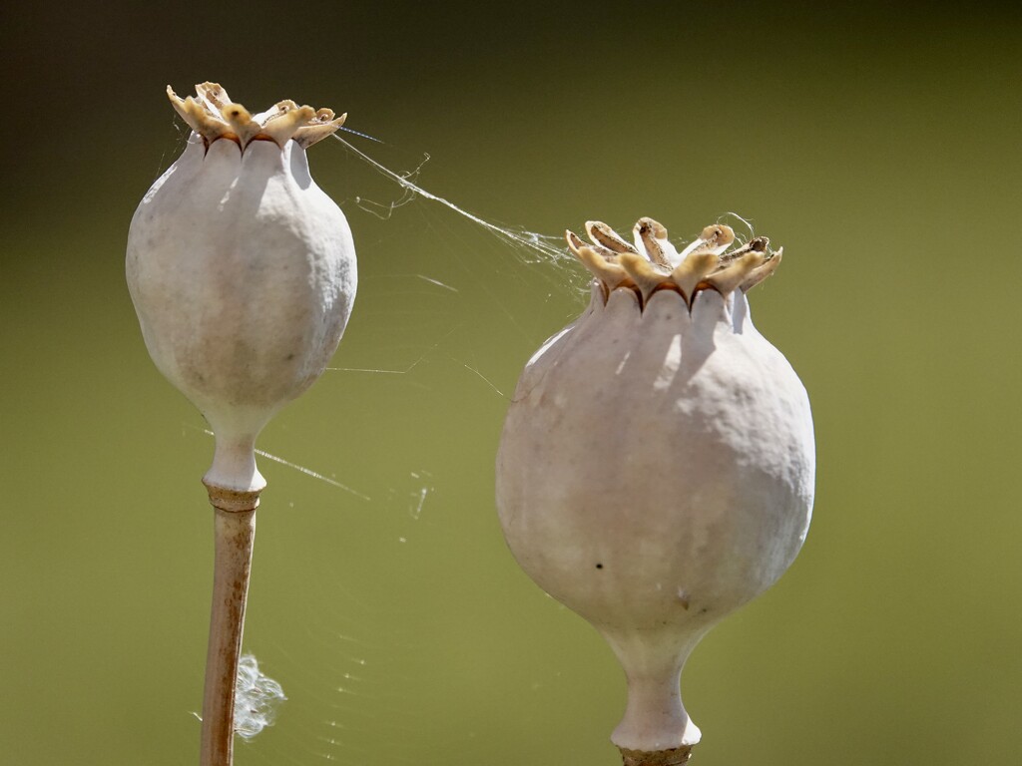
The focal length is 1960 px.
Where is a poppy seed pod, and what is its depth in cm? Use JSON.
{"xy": [241, 269], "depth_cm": 27.5}
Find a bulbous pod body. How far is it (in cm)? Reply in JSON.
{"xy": [656, 461], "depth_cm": 22.3}
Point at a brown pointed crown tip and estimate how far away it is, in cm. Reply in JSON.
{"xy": [672, 262], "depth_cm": 23.7}
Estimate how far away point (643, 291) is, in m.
0.231
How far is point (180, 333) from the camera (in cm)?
28.0
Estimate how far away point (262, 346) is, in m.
0.282
